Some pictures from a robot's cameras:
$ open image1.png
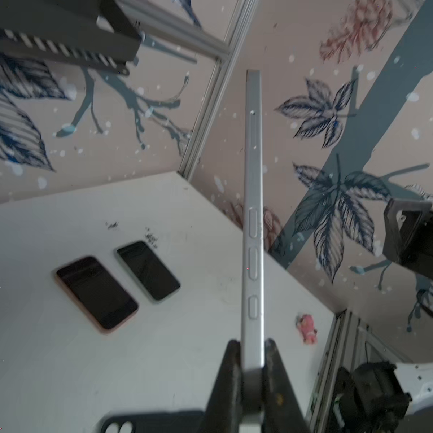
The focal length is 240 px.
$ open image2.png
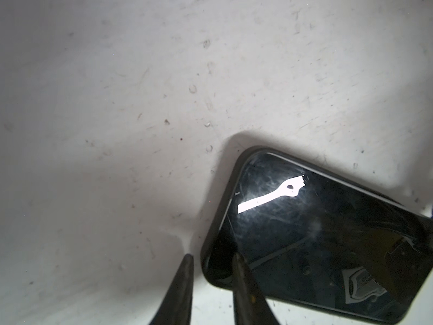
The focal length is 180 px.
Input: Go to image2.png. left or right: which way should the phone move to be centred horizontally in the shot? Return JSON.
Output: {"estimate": "left"}
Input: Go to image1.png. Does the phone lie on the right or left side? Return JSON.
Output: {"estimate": "left"}
